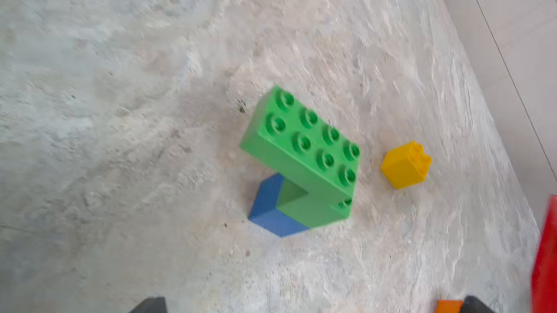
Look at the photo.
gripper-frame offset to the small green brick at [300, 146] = 5 mm left, 16 mm up and 67 mm forward
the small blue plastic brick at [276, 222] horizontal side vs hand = left
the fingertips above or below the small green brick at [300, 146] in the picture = below
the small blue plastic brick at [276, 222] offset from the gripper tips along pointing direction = 101 mm
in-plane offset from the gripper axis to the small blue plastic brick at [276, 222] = 24 mm left and 58 mm down
